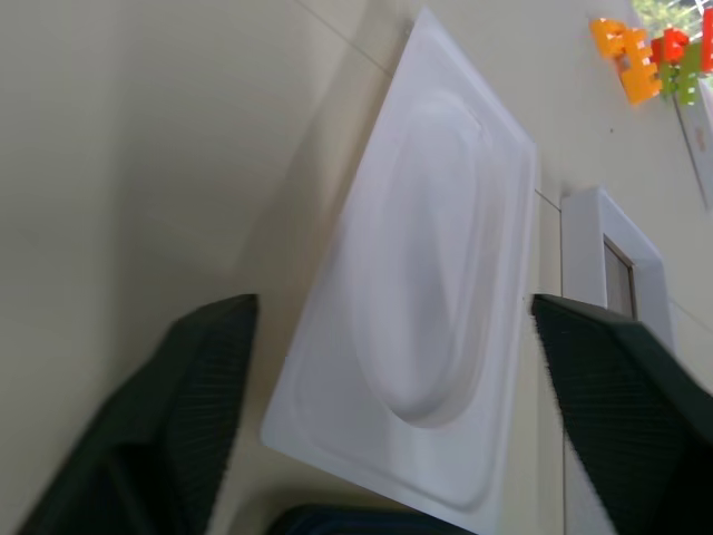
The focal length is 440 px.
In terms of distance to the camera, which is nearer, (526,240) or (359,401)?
(359,401)

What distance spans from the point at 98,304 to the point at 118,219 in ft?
0.060

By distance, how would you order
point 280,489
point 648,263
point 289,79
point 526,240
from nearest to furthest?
point 280,489 < point 289,79 < point 526,240 < point 648,263

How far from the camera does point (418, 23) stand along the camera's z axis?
0.172 meters

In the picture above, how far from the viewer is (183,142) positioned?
0.337ft

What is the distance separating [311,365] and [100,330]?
0.044 m

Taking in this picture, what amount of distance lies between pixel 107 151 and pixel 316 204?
5.2cm

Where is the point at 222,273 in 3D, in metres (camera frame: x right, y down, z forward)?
(-0.030, 0.001, 0.099)

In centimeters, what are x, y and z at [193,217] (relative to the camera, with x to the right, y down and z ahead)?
(-3.7, -1.2, 9.9)

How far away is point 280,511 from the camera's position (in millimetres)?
92

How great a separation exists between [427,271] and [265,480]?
83 millimetres

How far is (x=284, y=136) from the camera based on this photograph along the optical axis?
0.121 metres

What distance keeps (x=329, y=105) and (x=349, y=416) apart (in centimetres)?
9.1

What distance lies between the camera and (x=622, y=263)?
0.262 m

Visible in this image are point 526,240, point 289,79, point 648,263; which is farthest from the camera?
point 648,263

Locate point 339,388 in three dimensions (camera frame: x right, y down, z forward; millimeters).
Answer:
(-4, 28, 106)

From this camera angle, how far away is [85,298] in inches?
3.24

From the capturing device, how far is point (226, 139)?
0.110 m

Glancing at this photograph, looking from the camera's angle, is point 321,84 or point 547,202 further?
point 547,202

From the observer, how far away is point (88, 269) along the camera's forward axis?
84 millimetres

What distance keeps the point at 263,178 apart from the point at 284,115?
2.3cm

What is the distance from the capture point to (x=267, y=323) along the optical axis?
10.1 centimetres

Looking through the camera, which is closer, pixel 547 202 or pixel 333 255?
pixel 333 255
